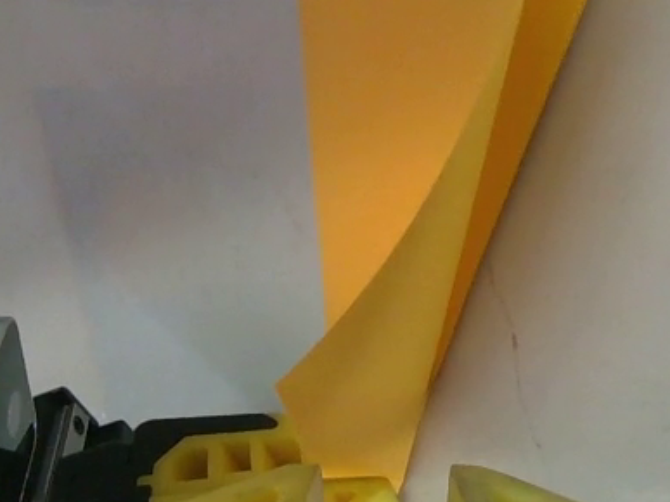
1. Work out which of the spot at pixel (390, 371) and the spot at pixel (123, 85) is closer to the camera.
the spot at pixel (390, 371)
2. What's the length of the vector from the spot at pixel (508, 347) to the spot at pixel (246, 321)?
114 millimeters
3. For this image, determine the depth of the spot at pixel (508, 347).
150 millimeters
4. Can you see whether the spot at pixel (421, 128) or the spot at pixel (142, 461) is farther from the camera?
the spot at pixel (142, 461)
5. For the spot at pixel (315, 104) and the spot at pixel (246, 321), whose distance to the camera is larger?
the spot at pixel (246, 321)
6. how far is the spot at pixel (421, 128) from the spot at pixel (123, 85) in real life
172 millimeters
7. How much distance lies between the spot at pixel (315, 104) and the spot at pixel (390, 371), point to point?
79 millimeters
